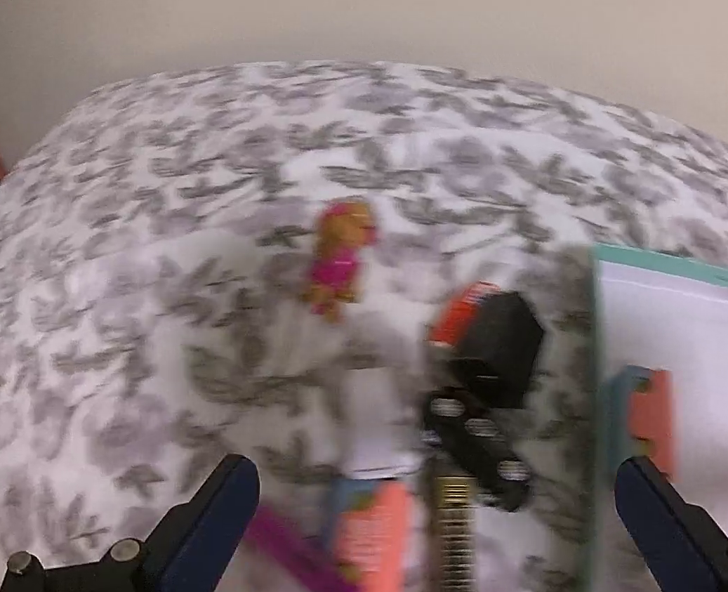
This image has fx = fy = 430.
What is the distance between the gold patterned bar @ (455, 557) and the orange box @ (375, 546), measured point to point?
Just about 1.5 inches.
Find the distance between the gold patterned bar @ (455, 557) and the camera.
Estimated at 6.5 inches.
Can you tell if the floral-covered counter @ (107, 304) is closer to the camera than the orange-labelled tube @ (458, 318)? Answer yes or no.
no
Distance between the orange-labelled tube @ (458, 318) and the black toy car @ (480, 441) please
It comes to 3.0 inches.
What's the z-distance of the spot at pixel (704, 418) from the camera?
That's 7.6 inches.
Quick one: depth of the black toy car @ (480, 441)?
7.3 inches.
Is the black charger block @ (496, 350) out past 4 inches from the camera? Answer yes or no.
yes
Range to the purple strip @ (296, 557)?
I'd say 6.7 inches.
